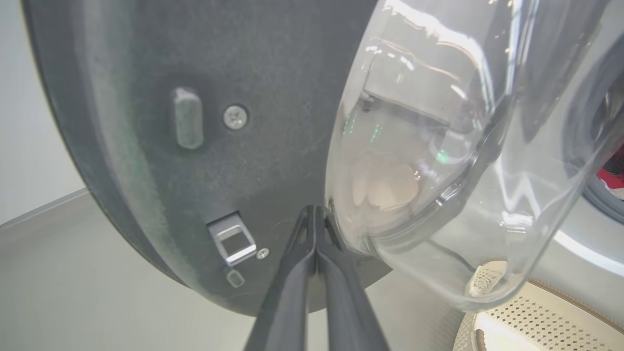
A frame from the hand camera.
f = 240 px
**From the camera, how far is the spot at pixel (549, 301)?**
391 millimetres.

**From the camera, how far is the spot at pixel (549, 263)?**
391 millimetres.

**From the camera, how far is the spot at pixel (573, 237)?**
350 millimetres.

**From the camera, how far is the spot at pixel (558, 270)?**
383 millimetres.

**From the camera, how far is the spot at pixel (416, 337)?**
424 millimetres.

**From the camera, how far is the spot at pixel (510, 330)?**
440 millimetres.

